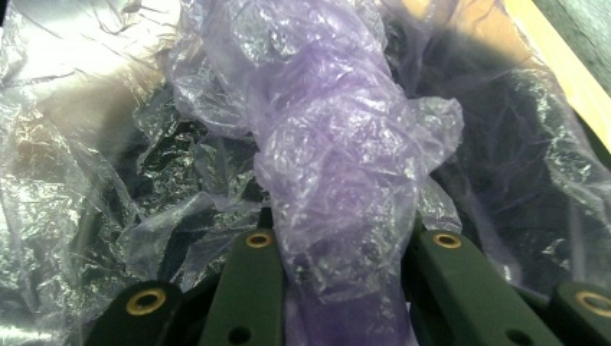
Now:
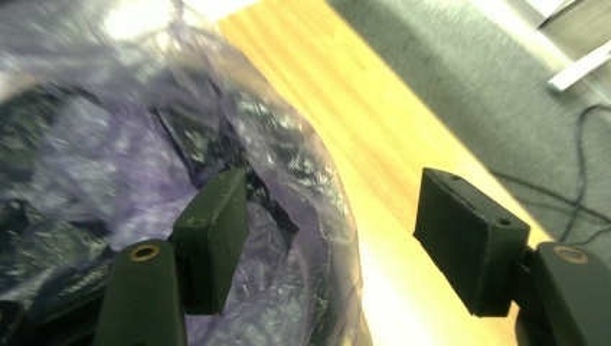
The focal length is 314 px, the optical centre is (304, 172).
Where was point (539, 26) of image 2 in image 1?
out of view
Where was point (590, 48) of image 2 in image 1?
out of view
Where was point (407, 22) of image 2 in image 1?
[578, 14]
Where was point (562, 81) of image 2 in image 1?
out of view
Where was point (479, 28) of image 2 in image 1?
out of view
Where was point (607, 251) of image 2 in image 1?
out of view
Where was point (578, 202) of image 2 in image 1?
out of view
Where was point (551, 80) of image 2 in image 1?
out of view
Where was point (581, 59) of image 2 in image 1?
out of view
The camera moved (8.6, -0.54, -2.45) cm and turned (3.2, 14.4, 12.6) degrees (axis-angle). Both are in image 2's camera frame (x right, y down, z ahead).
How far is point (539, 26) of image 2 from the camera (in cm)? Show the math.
In image 1: out of view, so can't triangulate
Depth by eye: about 144.5 cm
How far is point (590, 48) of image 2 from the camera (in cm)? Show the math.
In image 1: out of view, so can't triangulate
Depth by eye: about 144.8 cm
